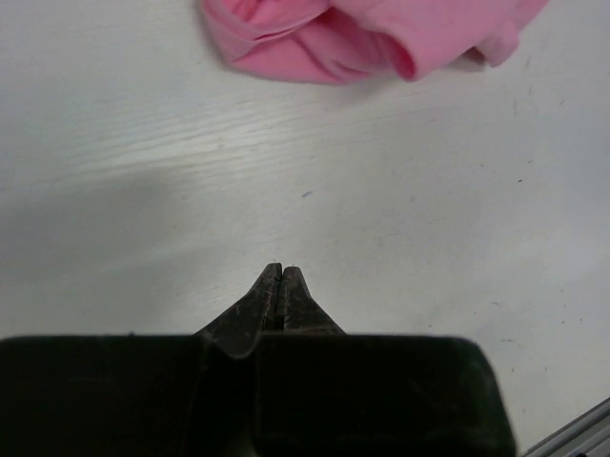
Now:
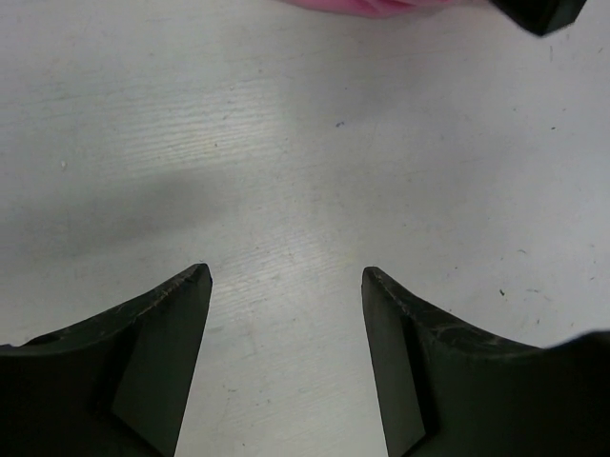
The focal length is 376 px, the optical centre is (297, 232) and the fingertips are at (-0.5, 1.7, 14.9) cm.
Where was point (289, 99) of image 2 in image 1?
[253, 172]
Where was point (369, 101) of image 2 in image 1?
[337, 168]
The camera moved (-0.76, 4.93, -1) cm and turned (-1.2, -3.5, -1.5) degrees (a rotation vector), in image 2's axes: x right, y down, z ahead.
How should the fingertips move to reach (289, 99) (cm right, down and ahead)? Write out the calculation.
Match in image 1: (253, 172)
Lens distortion: small
Corrected for the turn = (253, 172) rotated by (1.2, 3.5, 1.5) degrees = (278, 163)
Parallax in y = 163 - 99 = 64 px
Pixels from centre = 163 - 232 = -69 px
Depth = (focal length * move down - pixels from centre * move ahead) / parallax = (376 * 4.93 - (-69) * (-1)) / 64 = (1853.68 - 69) / 64 = 1784.68 / 64 = 27.9 cm
Right of the camera = (x - centre x) * depth / focal length = (289 - 297) * 27.9 / 376 = -0.6 cm
Down from the camera = (y - centre y) * depth / focal length = (99 - 232) * 27.9 / 376 = -9.9 cm
From the fingertips = (right, down, depth) - fingertips = (-0.6, -9.9, 27.9) - (-0.5, 1.7, 14.9) = (-0.1, -11.6, 13.0) cm
Between the fingers? no
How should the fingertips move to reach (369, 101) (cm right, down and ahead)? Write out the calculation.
Match in image 1: (337, 168)
Lens distortion: small
Corrected for the turn = (337, 168) rotated by (1.2, 3.5, 1.5) degrees = (362, 161)
Parallax in y = 161 - 101 = 60 px
Pixels from centre = 161 - 232 = -71 px
Depth = (focal length * move down - pixels from centre * move ahead) / parallax = (376 * 4.93 - (-71) * (-1)) / 60 = (1853.68 - 71) / 60 = 1782.68 / 60 = 29.7 cm
Right of the camera = (x - centre x) * depth / focal length = (369 - 297) * 29.7 / 376 = 5.7 cm
Down from the camera = (y - centre y) * depth / focal length = (101 - 232) * 29.7 / 376 = -10.3 cm
From the fingertips = (right, down, depth) - fingertips = (5.7, -10.3, 29.7) - (-0.5, 1.7, 14.9) = (6.2, -12.0, 14.8) cm
Between the fingers? no
